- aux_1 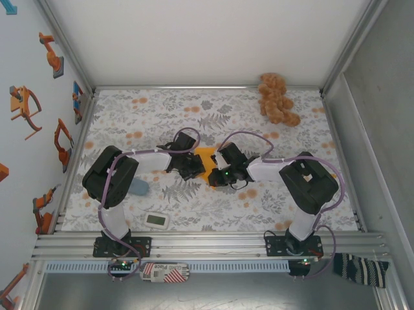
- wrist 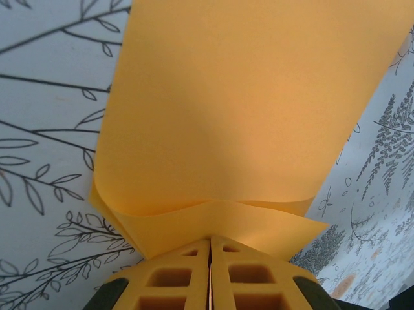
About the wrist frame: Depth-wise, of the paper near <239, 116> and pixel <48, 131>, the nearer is pixel <48, 131>.
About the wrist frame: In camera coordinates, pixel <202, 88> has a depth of 64 mm.
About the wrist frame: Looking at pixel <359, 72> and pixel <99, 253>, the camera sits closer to pixel <99, 253>.
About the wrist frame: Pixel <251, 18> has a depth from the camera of 63 mm.
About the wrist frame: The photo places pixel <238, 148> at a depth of 80 mm.
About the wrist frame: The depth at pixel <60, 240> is 61 mm.
